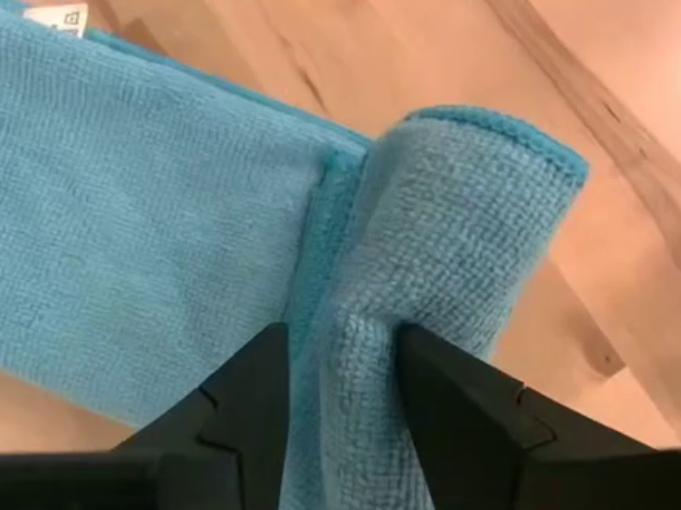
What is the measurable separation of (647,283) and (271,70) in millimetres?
133

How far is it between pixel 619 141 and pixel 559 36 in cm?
3.9

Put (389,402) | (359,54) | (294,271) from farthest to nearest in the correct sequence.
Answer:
(359,54)
(294,271)
(389,402)

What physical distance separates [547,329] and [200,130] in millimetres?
118

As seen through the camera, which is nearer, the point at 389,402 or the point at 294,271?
the point at 389,402

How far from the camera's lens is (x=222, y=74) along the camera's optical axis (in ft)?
0.52

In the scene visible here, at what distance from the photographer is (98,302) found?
14.2cm

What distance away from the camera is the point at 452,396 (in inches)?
3.00

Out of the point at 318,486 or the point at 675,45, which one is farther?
the point at 675,45

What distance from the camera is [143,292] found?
143mm

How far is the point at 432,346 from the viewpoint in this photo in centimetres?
9.1

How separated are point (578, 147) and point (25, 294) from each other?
0.569 feet

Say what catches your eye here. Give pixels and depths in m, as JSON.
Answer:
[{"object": "towel", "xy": [64, 215], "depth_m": 0.144}]

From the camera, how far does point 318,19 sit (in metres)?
0.16

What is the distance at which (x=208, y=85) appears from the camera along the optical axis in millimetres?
147

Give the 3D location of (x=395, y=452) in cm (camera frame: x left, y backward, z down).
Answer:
(-1.1, -10.1, 3.9)

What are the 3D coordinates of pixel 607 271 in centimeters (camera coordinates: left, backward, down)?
(-8.1, -15.7, 0.5)

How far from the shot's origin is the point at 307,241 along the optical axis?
0.14 m
